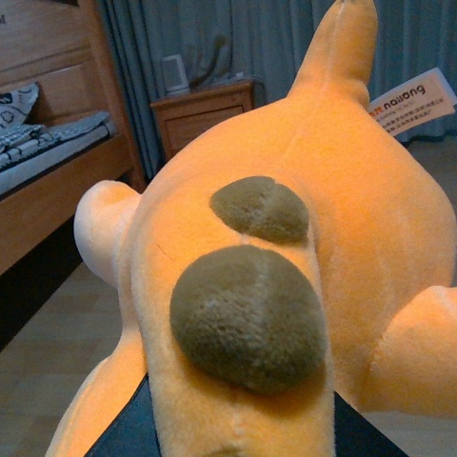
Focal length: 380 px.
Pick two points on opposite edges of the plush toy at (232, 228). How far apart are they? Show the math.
Physical span ≈ 15.1 cm
Opposite edges: (75, 228), (456, 228)
Apparent span = 456 − 75 = 381 px
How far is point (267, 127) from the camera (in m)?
0.128
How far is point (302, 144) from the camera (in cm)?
12.2
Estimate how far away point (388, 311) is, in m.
0.109
